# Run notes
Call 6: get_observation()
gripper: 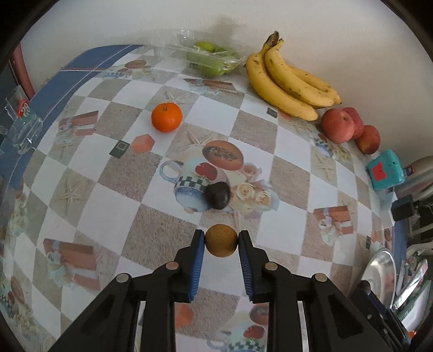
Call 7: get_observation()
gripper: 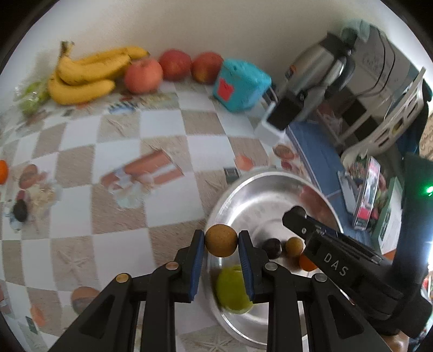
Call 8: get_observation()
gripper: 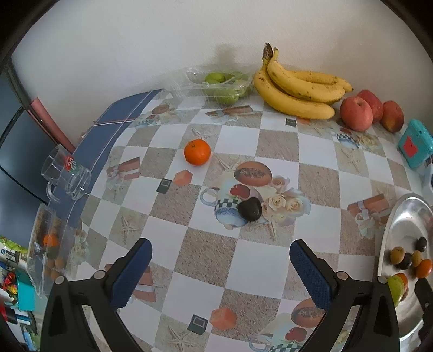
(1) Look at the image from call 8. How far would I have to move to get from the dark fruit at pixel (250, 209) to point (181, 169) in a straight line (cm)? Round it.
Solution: 13cm
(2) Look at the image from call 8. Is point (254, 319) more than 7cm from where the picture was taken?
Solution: yes
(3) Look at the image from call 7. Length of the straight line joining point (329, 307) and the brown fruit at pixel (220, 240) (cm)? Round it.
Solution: 8cm
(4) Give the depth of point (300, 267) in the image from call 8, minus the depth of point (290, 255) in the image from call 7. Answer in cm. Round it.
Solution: -11cm
